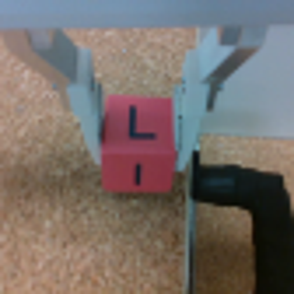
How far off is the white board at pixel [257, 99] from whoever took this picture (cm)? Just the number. 43.3
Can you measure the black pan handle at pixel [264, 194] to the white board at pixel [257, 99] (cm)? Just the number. 19.6
